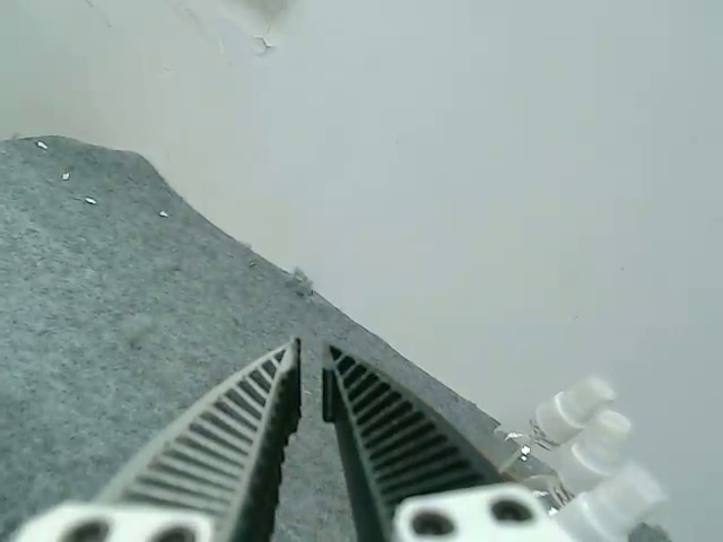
<question>Has the spot at pixel (545, 223) got more than 0.71 meters of space between it and the camera? (Y/N)</question>
<answer>N</answer>
<question>distance camera the spray tops at (576, 408)
No need to be exact.</question>
<answer>0.28 meters</answer>
<question>closer to camera: the spot at pixel (72, 325) or the spot at pixel (79, 97)?</question>
<answer>the spot at pixel (72, 325)</answer>
